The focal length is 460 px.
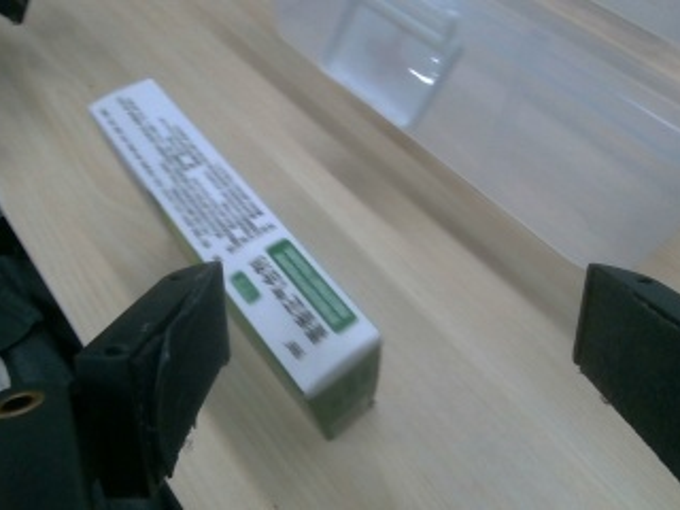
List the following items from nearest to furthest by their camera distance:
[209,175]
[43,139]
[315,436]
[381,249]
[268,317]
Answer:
[268,317] → [209,175] → [315,436] → [381,249] → [43,139]

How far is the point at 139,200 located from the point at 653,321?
0.863 feet

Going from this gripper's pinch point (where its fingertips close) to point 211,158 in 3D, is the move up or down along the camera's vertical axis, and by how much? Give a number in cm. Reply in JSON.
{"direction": "up", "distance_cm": 4.0}

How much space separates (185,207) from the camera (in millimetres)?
151

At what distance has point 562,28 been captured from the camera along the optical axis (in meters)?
0.346

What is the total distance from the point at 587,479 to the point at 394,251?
137 millimetres

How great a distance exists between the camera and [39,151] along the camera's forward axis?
0.292 meters

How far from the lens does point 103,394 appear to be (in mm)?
64

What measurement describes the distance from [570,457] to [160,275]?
0.216 metres

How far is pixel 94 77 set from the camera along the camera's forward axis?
0.325m

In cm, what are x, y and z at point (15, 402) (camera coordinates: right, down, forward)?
(-4.4, 2.0, 6.3)

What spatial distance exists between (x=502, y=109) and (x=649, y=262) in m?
0.131

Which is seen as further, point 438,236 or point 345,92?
point 345,92

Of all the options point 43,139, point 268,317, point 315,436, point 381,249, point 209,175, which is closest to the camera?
point 268,317

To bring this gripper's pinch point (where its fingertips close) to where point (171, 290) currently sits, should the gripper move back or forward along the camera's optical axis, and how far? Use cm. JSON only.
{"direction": "back", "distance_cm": 2.8}

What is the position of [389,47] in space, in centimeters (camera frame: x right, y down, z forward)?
(2.5, -10.1, 22.4)

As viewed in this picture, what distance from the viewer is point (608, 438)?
201 mm

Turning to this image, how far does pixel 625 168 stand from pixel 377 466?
23.0 centimetres

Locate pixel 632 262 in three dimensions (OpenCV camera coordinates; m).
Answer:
(0.159, 0.004, 0.244)

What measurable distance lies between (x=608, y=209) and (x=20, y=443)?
288 mm

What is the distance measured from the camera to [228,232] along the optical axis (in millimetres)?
146

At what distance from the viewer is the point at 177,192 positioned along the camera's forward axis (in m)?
0.154

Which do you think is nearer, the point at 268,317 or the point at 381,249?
the point at 268,317

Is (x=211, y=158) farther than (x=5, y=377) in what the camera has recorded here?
No

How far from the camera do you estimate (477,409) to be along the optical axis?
0.209 m

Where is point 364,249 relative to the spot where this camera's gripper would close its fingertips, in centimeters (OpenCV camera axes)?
(0.0, -0.9, 14.0)

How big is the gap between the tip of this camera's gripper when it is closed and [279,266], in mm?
42
